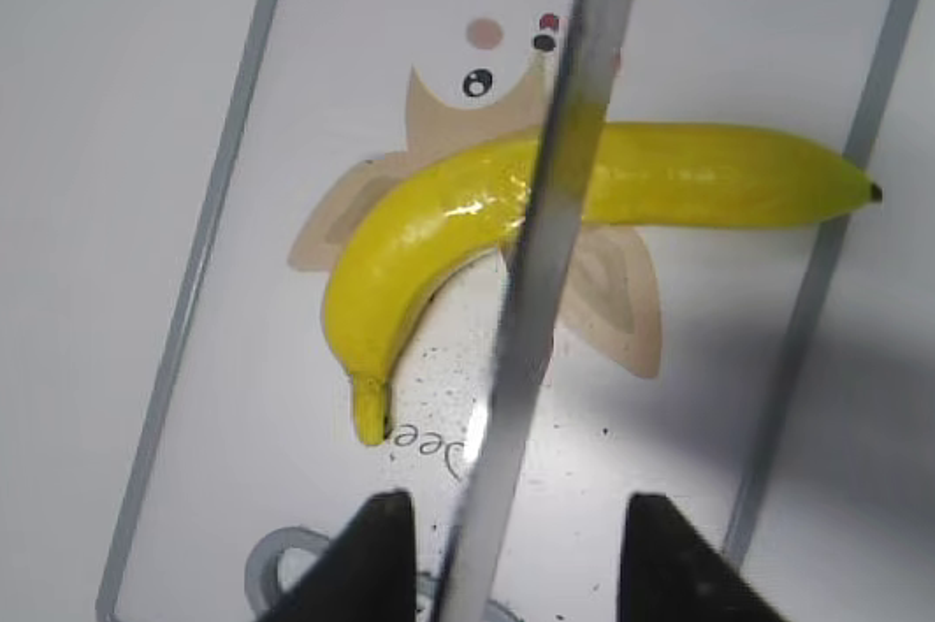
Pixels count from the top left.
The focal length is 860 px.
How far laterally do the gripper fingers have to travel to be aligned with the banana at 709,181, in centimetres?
About 6.3 centimetres right, I think.
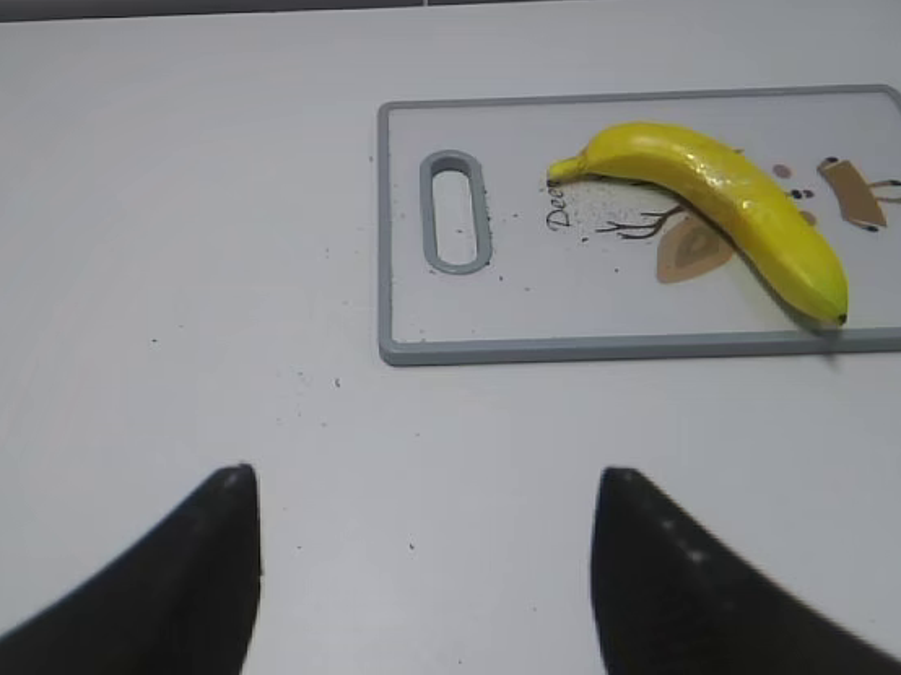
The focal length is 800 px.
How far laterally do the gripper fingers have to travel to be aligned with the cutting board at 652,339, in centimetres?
About 12.5 centimetres right, I think.
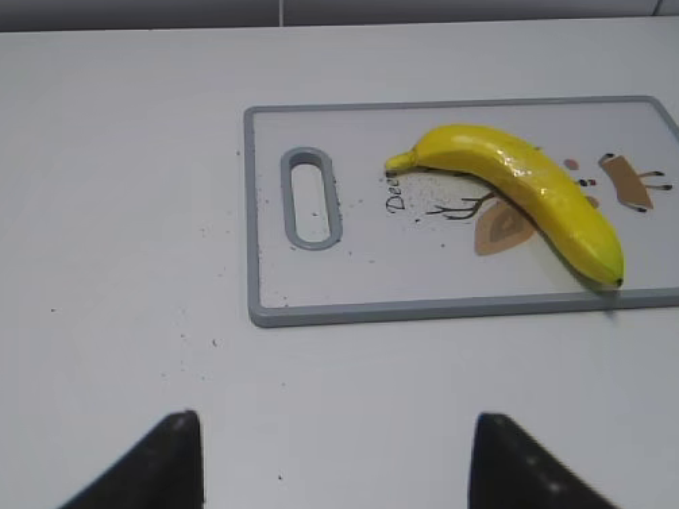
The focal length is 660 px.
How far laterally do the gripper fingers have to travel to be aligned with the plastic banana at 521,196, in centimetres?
About 13.7 centimetres right, I think.
